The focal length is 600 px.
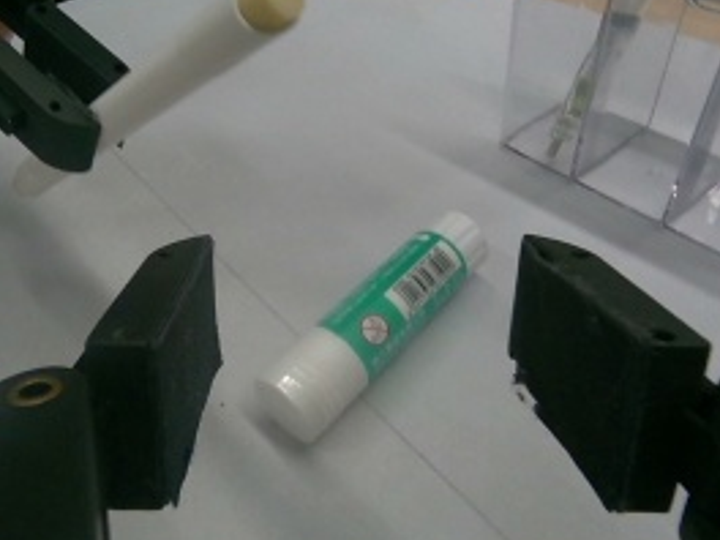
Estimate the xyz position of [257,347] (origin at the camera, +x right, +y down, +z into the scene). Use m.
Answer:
(-0.037, 0.028, 0.215)

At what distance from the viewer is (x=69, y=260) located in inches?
9.97

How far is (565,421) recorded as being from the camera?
8.8 cm

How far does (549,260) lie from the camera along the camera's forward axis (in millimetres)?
92

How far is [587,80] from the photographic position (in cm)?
23.3

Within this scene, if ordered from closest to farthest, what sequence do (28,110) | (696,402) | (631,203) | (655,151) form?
(696,402) → (28,110) → (655,151) → (631,203)

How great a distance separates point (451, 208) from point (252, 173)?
0.099 m

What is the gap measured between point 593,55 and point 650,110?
2.9cm

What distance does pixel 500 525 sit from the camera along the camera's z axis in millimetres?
168

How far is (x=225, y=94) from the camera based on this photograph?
346mm

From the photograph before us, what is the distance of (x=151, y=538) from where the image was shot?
6.66 inches

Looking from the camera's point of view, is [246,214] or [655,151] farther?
[246,214]

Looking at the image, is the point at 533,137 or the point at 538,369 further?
the point at 533,137

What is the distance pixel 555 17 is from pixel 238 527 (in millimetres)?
211

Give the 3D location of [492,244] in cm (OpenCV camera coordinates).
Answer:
(5.3, -1.1, 24.4)

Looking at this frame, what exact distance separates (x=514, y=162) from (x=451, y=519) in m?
0.169

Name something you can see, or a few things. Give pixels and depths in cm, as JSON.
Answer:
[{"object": "green-and-white glue stick", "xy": [377, 323], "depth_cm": 18.9}]

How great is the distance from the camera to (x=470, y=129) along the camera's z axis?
301 mm
